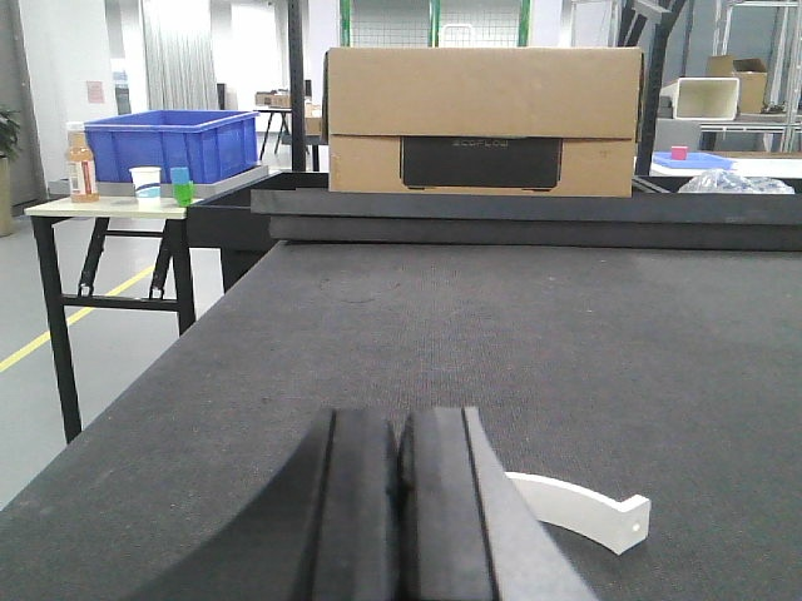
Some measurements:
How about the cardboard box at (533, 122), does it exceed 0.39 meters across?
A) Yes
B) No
B
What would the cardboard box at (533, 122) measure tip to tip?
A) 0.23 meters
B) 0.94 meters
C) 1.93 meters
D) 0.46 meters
D
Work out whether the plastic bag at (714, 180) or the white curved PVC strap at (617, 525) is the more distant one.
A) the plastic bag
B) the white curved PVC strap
A
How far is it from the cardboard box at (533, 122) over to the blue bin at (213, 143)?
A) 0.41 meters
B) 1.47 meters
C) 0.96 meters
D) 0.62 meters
C
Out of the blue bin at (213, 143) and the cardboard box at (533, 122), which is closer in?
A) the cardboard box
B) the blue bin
A
